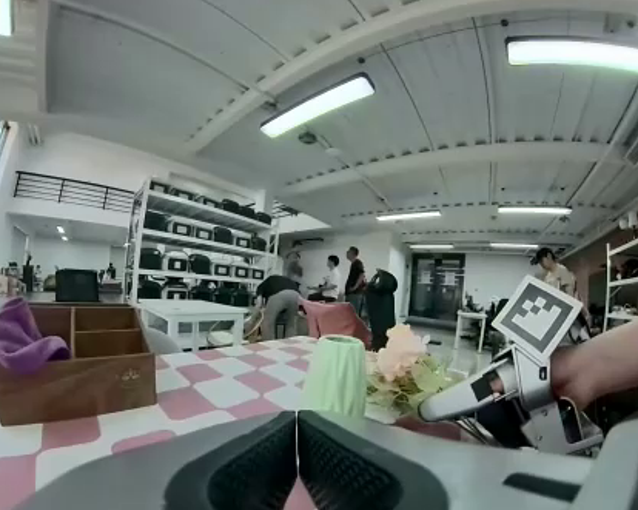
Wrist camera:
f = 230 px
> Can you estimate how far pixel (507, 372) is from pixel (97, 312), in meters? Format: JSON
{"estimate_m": 0.521}
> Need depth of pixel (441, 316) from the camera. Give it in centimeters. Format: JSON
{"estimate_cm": 510.8}
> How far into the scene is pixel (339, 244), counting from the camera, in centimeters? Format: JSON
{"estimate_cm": 547.0}
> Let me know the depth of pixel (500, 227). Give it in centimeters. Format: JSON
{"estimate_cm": 479.2}
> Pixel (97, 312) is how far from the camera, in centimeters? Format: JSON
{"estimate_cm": 24.9}
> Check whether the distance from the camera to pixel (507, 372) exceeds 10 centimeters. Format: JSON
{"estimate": true}
